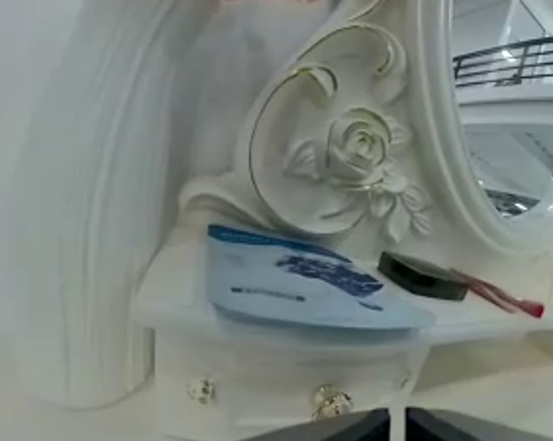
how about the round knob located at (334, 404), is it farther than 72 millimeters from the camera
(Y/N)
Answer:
Y.
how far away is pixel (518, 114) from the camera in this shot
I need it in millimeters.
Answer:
Roughly 2722 millimeters.
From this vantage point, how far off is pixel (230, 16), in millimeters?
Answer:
Roughly 230 millimeters.
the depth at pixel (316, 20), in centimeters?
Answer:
Roughly 25.5 centimeters.
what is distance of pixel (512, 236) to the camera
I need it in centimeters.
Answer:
Roughly 30.0 centimeters.
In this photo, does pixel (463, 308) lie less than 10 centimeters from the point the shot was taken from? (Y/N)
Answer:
N.
